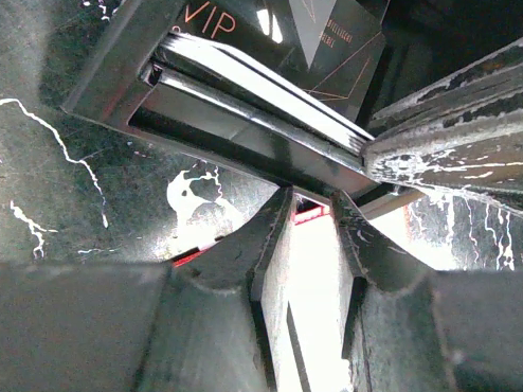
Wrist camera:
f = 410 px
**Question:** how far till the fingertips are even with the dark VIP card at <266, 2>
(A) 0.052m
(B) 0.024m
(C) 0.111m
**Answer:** (A) 0.052m

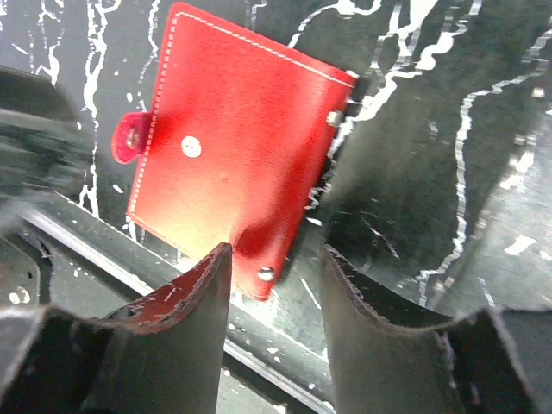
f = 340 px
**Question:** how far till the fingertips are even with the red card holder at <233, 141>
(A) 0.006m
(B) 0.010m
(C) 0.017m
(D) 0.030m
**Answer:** (D) 0.030m

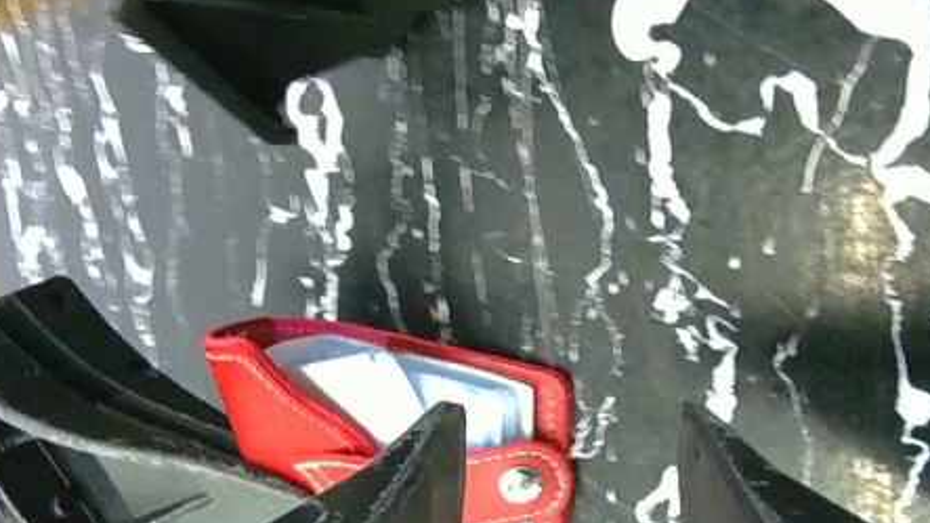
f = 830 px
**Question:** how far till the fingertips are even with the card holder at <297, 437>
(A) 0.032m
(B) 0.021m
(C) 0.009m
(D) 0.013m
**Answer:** (A) 0.032m

